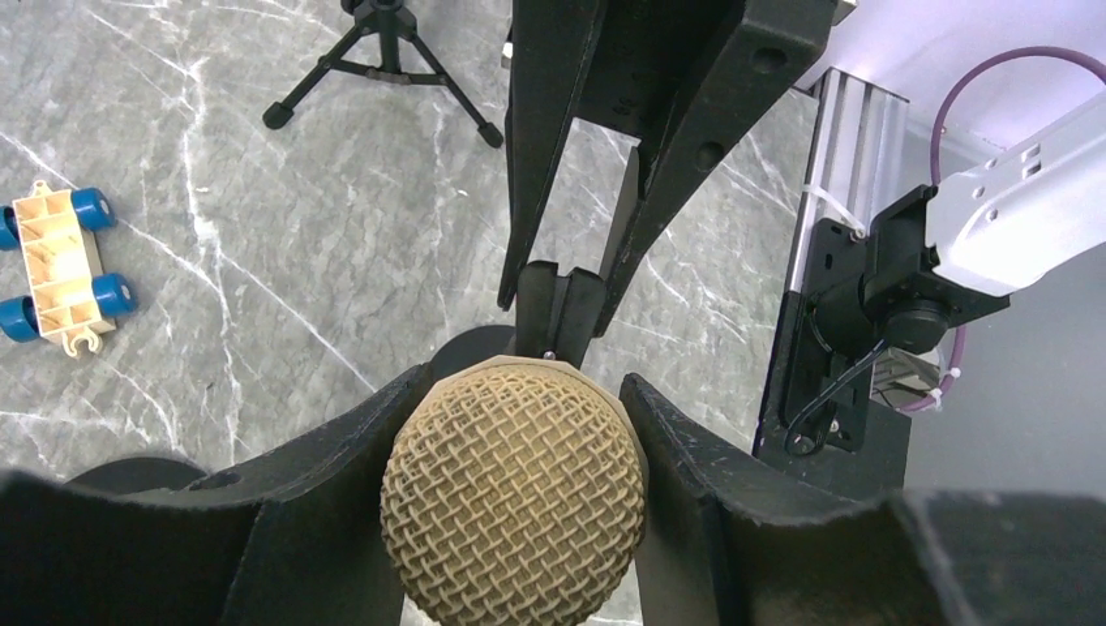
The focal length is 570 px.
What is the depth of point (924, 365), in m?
0.475
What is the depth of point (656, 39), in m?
0.157
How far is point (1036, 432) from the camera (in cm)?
48.5
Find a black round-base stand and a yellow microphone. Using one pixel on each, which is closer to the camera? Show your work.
Black round-base stand: at (481, 342), depth ≈ 40.2 cm
Yellow microphone: at (517, 475), depth ≈ 9.3 cm
Comparison: 9.3 < 40.2
Closer: yellow microphone
